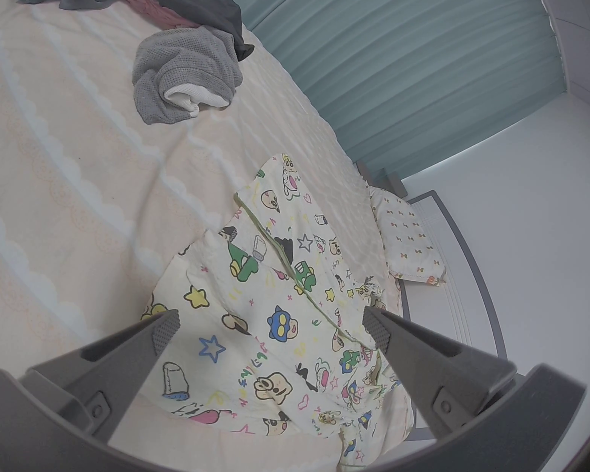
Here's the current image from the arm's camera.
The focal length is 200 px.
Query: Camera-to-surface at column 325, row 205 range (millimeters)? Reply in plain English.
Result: The surface at column 325, row 205 sits 494 mm from the camera.
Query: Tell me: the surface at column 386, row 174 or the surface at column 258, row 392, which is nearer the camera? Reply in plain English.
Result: Of the surface at column 386, row 174 and the surface at column 258, row 392, the camera is closer to the surface at column 258, row 392.
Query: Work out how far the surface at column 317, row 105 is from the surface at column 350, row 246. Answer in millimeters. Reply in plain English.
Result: The actual distance between the surface at column 317, row 105 and the surface at column 350, row 246 is close to 1225 mm.
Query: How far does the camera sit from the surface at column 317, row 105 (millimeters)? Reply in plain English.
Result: Along the camera's viewing axis, the surface at column 317, row 105 is 1266 mm out.
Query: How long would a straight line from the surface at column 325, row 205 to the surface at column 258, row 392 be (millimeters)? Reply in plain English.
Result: In the real scene, the surface at column 325, row 205 and the surface at column 258, row 392 are separated by 417 mm, point to point.
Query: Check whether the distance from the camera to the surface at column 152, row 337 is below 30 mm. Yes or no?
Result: No
